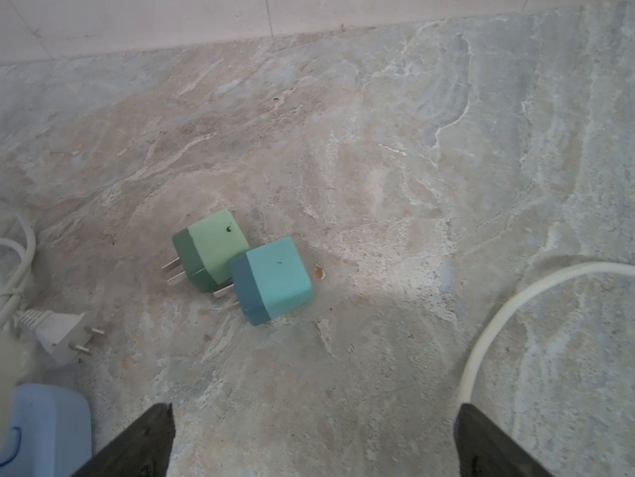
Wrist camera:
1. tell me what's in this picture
two small cube-shaped plug adapters, one green and one teal, sit on a grey-brown stone-look surface with a white plug and a light blue object on the left, a pale cable on the right and dark gripper tips at the bottom.
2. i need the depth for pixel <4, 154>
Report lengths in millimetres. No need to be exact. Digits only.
310
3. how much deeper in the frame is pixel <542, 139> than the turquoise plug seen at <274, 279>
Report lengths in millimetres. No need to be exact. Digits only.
76
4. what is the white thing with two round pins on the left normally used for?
it's normally used to connect a device to a wall socket for power.
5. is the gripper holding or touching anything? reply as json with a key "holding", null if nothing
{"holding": null}
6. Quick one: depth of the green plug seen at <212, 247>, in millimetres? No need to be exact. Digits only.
199
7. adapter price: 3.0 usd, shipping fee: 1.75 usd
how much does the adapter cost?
the adapter costs 3.0 usd.
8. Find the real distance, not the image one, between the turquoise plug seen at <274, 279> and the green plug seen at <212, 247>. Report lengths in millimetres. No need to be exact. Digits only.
51
